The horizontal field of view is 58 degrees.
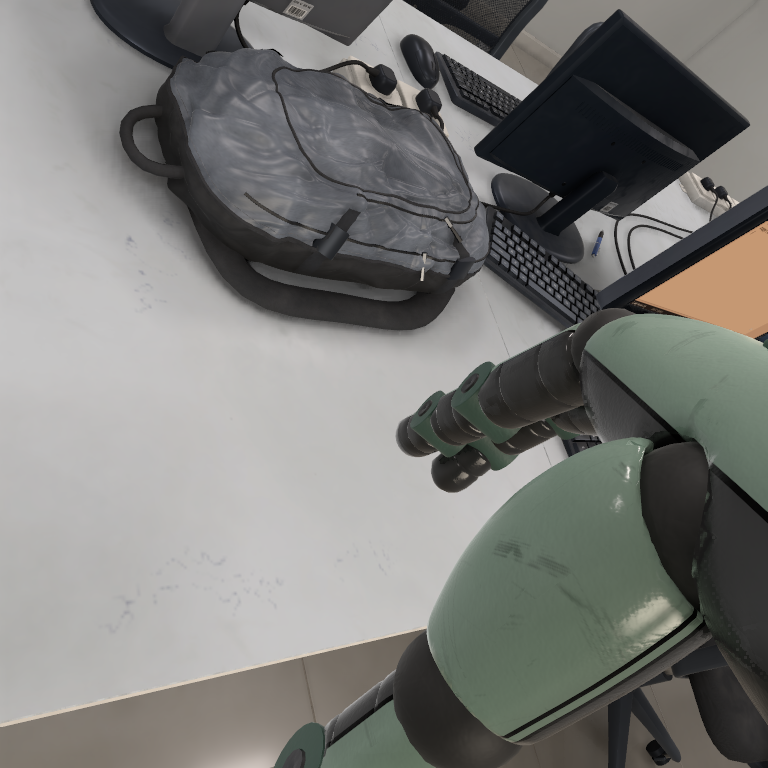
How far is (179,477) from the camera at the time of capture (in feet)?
1.817

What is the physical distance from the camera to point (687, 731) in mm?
2098

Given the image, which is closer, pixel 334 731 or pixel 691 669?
pixel 334 731

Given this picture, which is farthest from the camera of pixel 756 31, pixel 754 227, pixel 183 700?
pixel 756 31

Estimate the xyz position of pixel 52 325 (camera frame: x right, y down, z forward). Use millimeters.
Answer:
(-261, -46, 546)

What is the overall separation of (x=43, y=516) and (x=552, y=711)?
1.545 feet

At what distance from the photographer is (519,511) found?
3.23 inches

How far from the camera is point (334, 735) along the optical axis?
0.322 feet

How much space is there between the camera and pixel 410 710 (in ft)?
0.288

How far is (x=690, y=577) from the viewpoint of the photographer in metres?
0.072

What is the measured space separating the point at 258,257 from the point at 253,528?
0.278 metres

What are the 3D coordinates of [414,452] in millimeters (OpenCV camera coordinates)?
(8, 18, 181)

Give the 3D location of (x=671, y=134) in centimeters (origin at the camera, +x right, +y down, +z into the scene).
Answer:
(48.5, -42.1, 117.1)

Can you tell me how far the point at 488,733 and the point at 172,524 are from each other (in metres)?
0.484

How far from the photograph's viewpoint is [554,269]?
1142mm

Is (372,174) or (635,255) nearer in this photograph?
(372,174)

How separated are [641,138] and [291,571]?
2.986ft

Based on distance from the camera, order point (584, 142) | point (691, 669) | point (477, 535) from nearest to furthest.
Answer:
1. point (477, 535)
2. point (584, 142)
3. point (691, 669)

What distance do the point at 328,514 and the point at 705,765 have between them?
2.037 meters

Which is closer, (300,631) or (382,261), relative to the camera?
(300,631)

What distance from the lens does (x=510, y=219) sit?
1167 millimetres

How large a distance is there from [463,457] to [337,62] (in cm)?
101.8

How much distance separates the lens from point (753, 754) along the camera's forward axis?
140.0 cm
